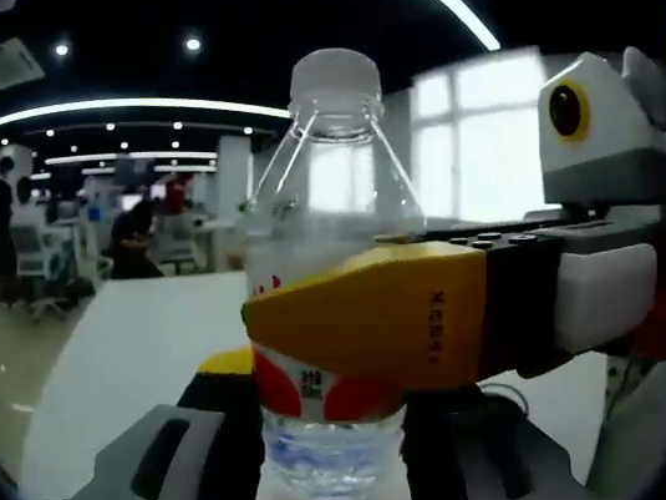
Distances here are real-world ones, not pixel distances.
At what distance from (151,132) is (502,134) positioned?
6.04 m

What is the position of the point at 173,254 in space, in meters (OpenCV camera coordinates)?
(-1.833, 0.076, 2.656)

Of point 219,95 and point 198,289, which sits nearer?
point 198,289

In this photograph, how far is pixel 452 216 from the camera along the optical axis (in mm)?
2588

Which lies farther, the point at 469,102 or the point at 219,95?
the point at 219,95

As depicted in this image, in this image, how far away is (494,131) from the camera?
2042 millimetres

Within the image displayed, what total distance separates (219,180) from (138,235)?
3415mm

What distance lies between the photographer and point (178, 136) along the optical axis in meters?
4.64

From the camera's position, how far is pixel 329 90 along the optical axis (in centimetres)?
6.9

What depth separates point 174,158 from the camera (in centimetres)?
465.6

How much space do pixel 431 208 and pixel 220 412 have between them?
3.01 meters

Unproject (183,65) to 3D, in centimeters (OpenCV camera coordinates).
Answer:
(-197.3, -240.1, 243.3)

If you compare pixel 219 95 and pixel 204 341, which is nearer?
pixel 204 341

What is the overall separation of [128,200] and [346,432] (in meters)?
3.41

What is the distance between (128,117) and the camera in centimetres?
338.8

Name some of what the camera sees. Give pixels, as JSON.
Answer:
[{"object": "clear water bottle", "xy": [334, 222]}]

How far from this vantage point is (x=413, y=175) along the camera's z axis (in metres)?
2.94

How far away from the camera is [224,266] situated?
2920 mm
